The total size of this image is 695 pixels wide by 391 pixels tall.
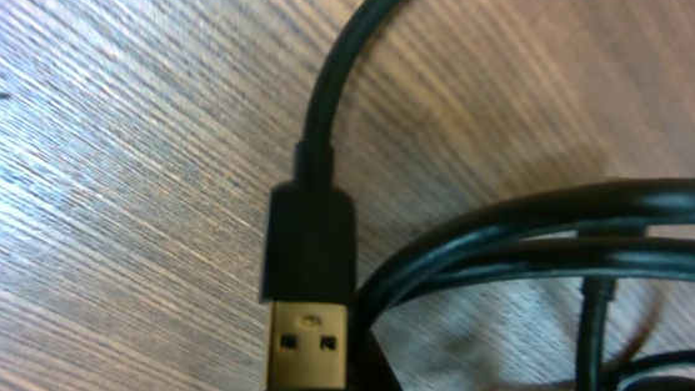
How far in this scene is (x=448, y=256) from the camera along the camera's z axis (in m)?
0.08

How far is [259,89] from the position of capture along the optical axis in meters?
0.09

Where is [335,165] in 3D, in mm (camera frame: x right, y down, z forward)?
(-3, -7, 102)

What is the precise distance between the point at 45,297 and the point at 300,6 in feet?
0.32

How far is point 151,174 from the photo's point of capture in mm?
96

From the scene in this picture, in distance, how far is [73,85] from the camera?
8.6 cm

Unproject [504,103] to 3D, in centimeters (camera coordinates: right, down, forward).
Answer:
(4.0, -2.3, 10.4)

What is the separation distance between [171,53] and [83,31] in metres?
0.02

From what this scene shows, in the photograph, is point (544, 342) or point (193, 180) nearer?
point (193, 180)

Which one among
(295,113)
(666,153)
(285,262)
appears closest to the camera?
(285,262)

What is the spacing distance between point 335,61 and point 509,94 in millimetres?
46

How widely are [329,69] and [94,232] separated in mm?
70

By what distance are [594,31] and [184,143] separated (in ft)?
0.34

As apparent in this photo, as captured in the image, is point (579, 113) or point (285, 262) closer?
point (285, 262)

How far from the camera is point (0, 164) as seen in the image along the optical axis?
0.09m

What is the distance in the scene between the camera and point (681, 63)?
0.11 metres

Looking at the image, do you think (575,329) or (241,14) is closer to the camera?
(241,14)

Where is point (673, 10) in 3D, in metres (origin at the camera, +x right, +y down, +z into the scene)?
(0.081, -0.046, 0.102)

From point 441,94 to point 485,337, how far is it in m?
0.08

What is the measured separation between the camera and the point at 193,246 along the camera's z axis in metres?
0.10

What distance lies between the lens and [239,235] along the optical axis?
105 mm

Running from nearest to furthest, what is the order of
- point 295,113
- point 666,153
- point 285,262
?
point 285,262 < point 295,113 < point 666,153

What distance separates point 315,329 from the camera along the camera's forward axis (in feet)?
0.23
